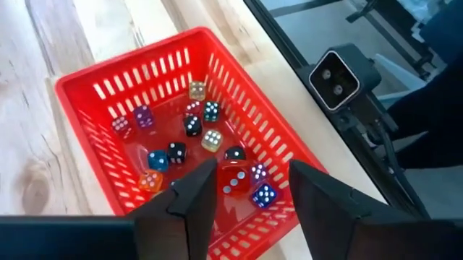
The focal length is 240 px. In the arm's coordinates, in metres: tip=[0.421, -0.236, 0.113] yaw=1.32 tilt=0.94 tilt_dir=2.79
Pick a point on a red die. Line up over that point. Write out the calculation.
Red die: at (234, 177)
Going straight down, the gripper lands at: (232, 215)
Offset right in the picture: about 0.000 m
Offset up in the picture: about 0.028 m
Picture right, in the arm's axes = (cos(yaw), sin(yaw)) = (cos(1.32), sin(1.32)) = (0.248, 0.969)
Picture up, in the arm's axes = (-sin(yaw), cos(yaw)) = (-0.969, 0.248)
Move = offset right * picture right + offset up * picture up = 0.000 * (0.248, 0.969) + 0.028 * (-0.969, 0.248) = (-0.027, 0.007) m
New position = tip + move = (0.421, -0.236) + (-0.027, 0.007) = (0.394, -0.229) m
Length of the move = sqrt((-0.027)^2 + 0.007^2) = 0.028 m
Lined up before moving (within 0.02 m)? 0.028 >= 0.02, so no
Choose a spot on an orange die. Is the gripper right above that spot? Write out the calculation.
Orange die: at (150, 183)
Going straight down, the gripper lands at: (232, 215)
Offset right in the picture: about -0.061 m
Offset up in the picture: about 0.017 m
Picture right, in the arm's axes = (cos(yaw), sin(yaw)) = (cos(1.32), sin(1.32)) = (0.248, 0.969)
Picture up, in the arm's axes = (-sin(yaw), cos(yaw)) = (-0.969, 0.248)
Move = offset right * picture right + offset up * picture up = -0.061 * (0.248, 0.969) + 0.017 * (-0.969, 0.248) = (-0.032, -0.055) m
New position = tip + move = (0.421, -0.236) + (-0.032, -0.055) = (0.389, -0.291) m
Length of the move = sqrt((-0.032)^2 + (-0.055)^2) = 0.064 m
Lined up (within 0.02 m)? 0.064 >= 0.02, so no
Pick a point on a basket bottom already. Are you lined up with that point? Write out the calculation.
Basket bottom already: at (152, 139)
Going straight down, the gripper lands at: (232, 215)
Offset right in the picture: about -0.068 m
Offset up in the picture: about 0.058 m
Picture right, in the arm's axes = (cos(yaw), sin(yaw)) = (cos(1.32), sin(1.32)) = (0.248, 0.969)
Picture up, in the arm's axes = (-sin(yaw), cos(yaw)) = (-0.969, 0.248)
Move = offset right * picture right + offset up * picture up = -0.068 * (0.248, 0.969) + 0.058 * (-0.969, 0.248) = (-0.073, -0.052) m
New position = tip + move = (0.421, -0.236) + (-0.073, -0.052) = (0.348, -0.288) m
Length of the move = sqrt((-0.073)^2 + (-0.052)^2) = 0.090 m
Lined up (within 0.02 m)? 0.090 >= 0.02, so no
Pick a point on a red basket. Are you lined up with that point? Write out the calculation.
Red basket: at (145, 76)
Going straight down, the gripper lands at: (232, 215)
Offset right in the picture: about -0.074 m
Offset up in the picture: about 0.091 m
Picture right, in the arm's axes = (cos(yaw), sin(yaw)) = (cos(1.32), sin(1.32)) = (0.248, 0.969)
Picture up, in the arm's axes = (-sin(yaw), cos(yaw)) = (-0.969, 0.248)
Move = offset right * picture right + offset up * picture up = -0.074 * (0.248, 0.969) + 0.091 * (-0.969, 0.248) = (-0.107, -0.049) m
New position = tip + move = (0.421, -0.236) + (-0.107, -0.049) = (0.314, -0.285) m
Length of the move = sqrt((-0.107)^2 + (-0.049)^2) = 0.118 m
Lined up (within 0.02 m)? 0.118 >= 0.02, so no
